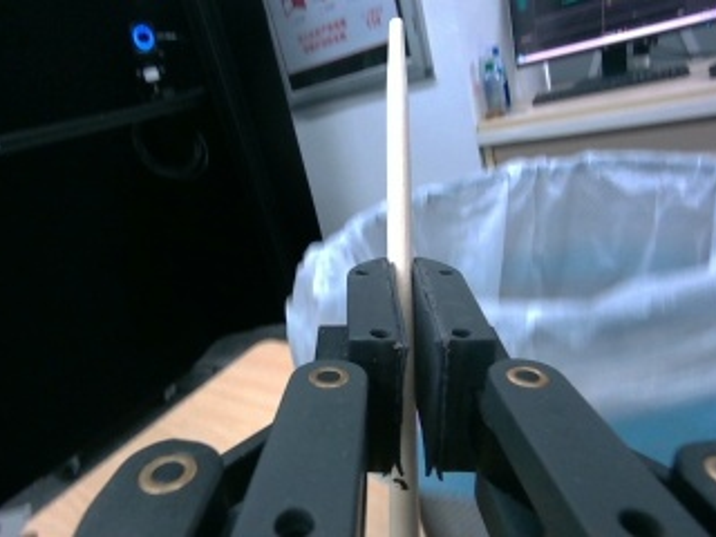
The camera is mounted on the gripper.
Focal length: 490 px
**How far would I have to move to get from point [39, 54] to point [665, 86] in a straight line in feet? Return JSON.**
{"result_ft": 5.6}

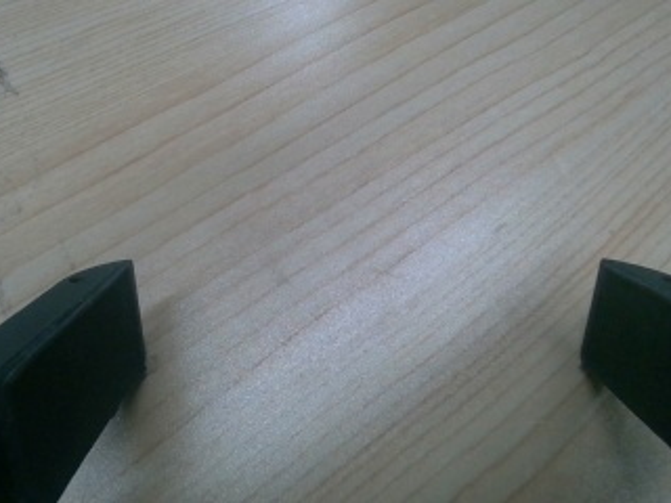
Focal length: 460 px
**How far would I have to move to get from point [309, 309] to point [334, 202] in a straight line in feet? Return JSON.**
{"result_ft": 0.1}

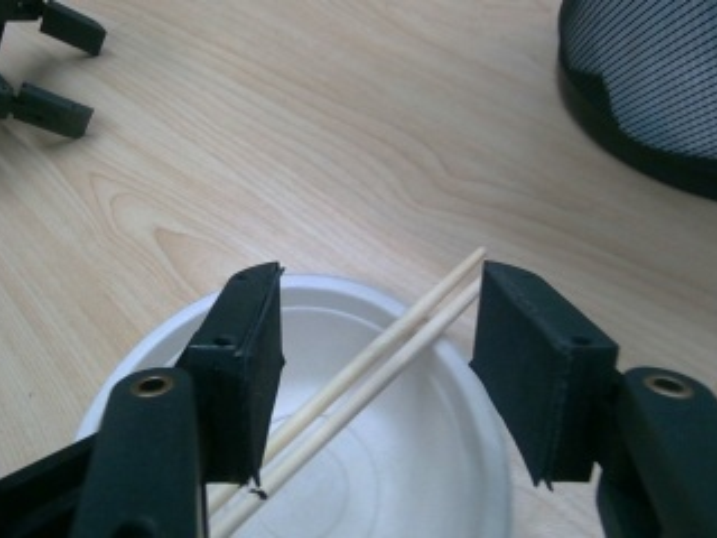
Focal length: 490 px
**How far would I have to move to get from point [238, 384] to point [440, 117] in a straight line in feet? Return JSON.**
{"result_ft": 0.8}

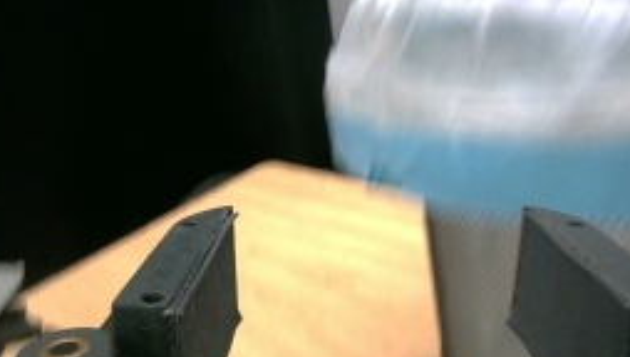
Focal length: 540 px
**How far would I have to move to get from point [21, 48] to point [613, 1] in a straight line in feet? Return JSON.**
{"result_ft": 4.9}

